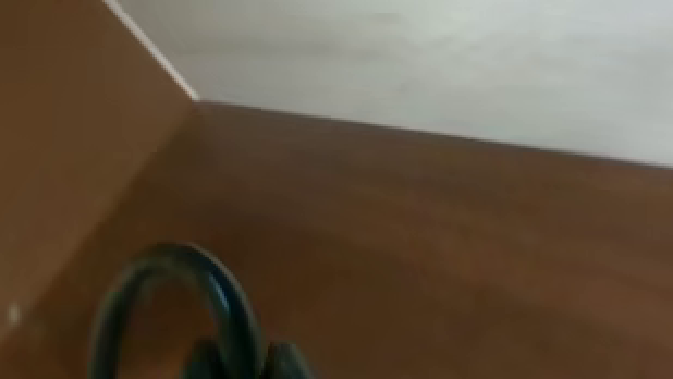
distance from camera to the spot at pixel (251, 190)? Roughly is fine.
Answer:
89 cm
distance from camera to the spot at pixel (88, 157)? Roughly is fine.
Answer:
101 cm
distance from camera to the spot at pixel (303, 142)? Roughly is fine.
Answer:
90 cm
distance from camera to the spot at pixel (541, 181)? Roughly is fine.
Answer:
67 cm
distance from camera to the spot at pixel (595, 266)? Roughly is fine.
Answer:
59 cm
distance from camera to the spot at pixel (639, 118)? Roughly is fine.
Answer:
58 cm
